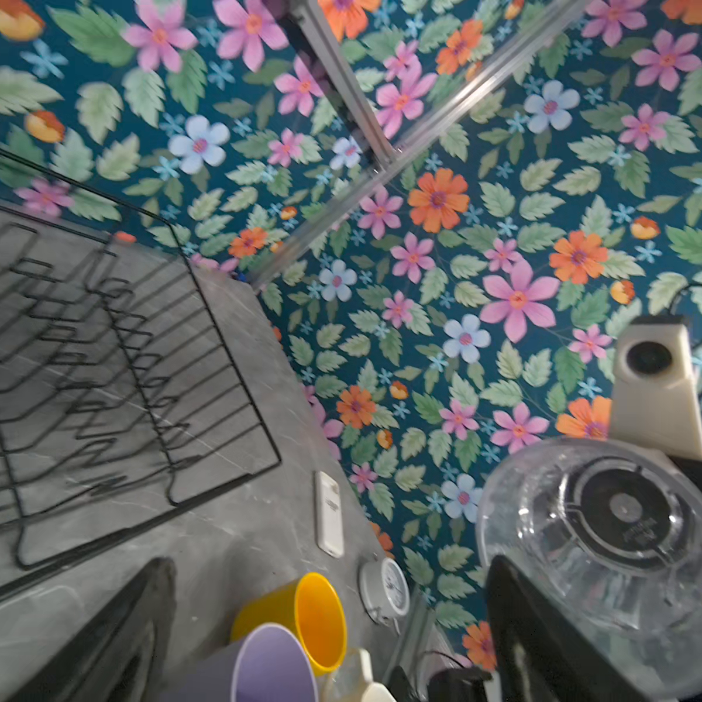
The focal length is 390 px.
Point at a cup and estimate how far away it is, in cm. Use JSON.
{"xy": [315, 610], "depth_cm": 42.3}
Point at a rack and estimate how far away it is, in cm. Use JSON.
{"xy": [18, 378], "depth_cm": 36.7}
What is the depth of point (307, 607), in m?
0.424
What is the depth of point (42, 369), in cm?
39.0
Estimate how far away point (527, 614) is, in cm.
7.3
